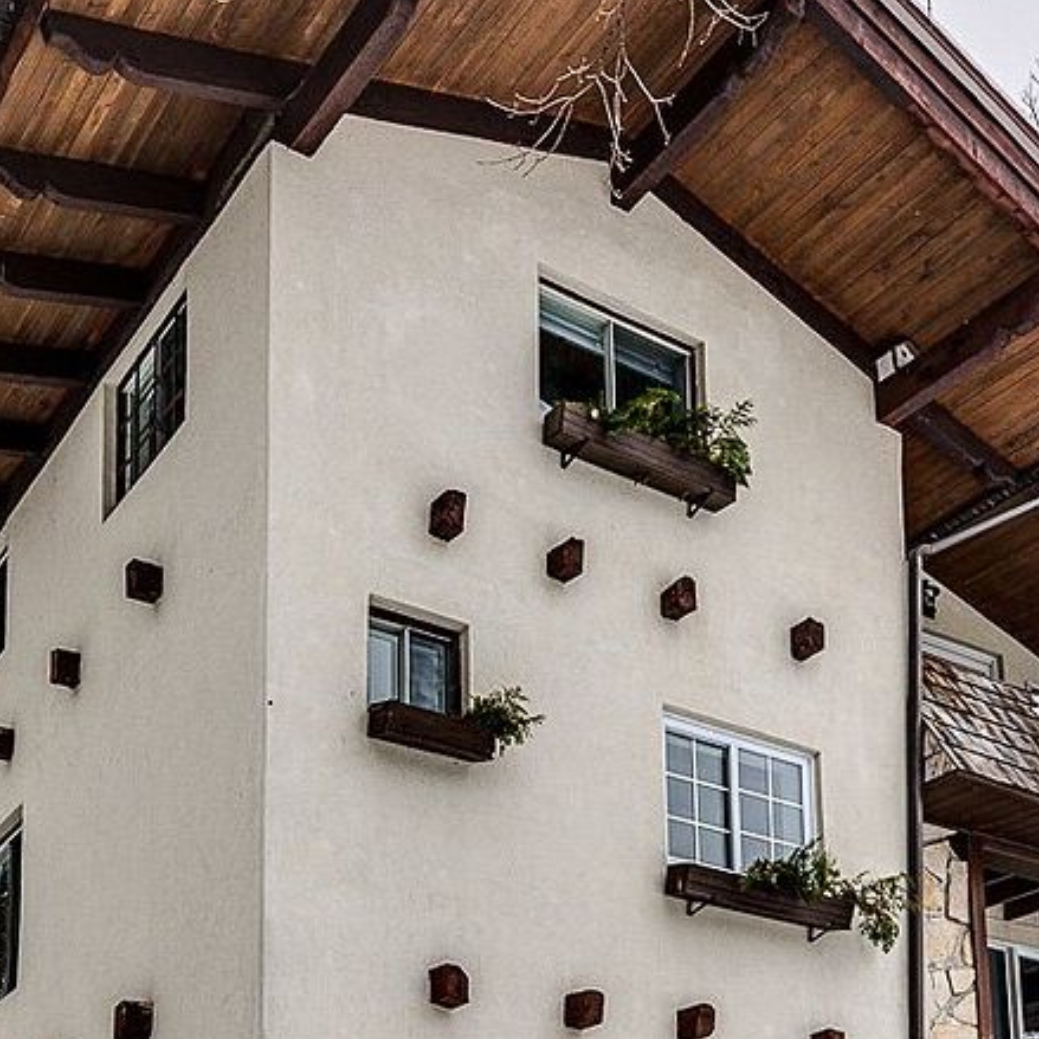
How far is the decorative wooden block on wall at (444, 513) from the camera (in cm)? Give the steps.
Endpoints: (447, 488), (447, 544)
Physical size ≈ 26.6 cm
Size in the image = 544 - 488 = 56 px
Focal length ≈ 1990 px
Distance from the camera = focal length × physical size / size in the image = 1990 × 26.6 / 56 = 945.2 cm
